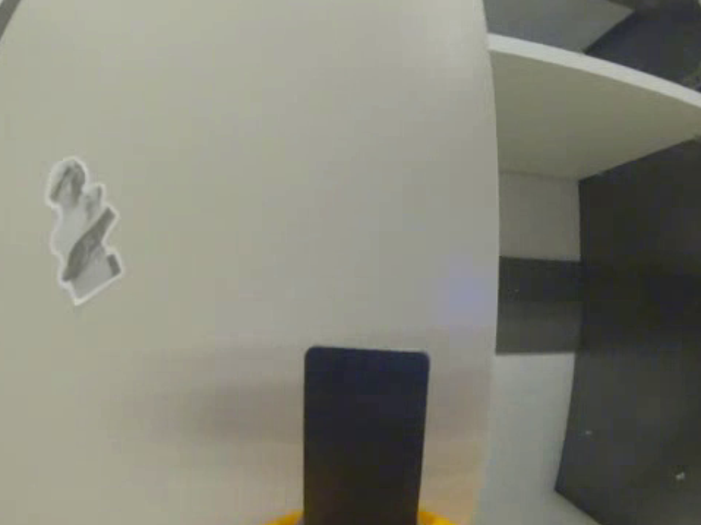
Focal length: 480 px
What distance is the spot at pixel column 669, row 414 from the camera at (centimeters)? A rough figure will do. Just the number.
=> 32
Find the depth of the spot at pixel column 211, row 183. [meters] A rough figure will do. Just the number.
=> 0.17
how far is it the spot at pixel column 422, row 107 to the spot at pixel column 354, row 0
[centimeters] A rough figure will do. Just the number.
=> 7
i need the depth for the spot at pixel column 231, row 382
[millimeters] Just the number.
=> 165
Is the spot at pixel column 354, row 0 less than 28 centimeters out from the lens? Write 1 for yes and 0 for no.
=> 1
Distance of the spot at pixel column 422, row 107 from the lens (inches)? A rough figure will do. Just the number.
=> 7
